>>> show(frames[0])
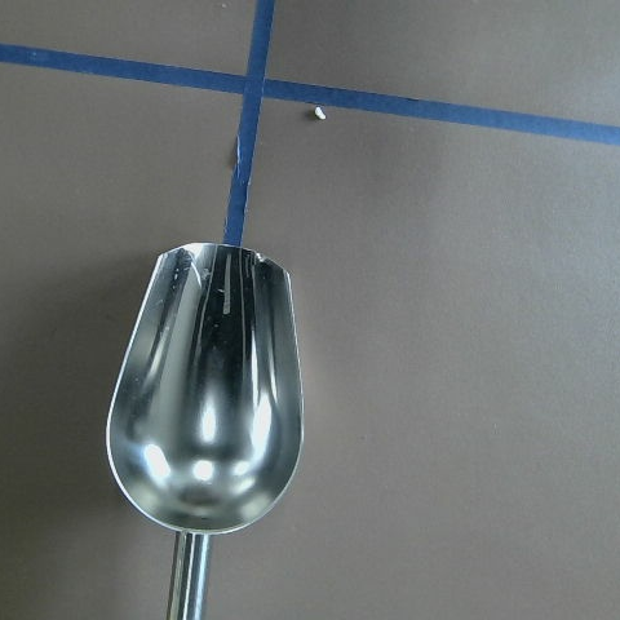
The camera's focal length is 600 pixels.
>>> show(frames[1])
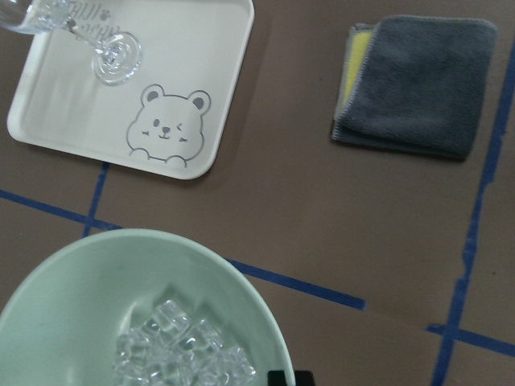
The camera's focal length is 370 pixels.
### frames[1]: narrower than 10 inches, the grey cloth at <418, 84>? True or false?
True

